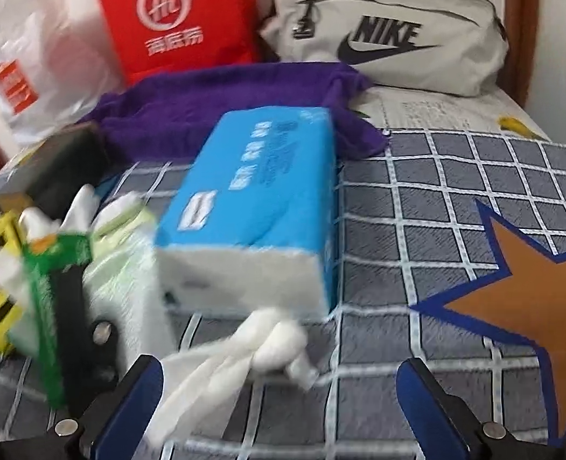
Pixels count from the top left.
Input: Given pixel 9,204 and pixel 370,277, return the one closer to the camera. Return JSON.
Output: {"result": "pixel 370,277"}
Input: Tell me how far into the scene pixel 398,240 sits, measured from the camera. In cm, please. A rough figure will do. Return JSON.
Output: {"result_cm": 21}
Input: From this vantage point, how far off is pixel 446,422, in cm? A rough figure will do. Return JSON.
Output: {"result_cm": 7}
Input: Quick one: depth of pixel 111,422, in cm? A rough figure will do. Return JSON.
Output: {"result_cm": 6}
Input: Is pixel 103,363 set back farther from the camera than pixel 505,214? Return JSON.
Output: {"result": false}
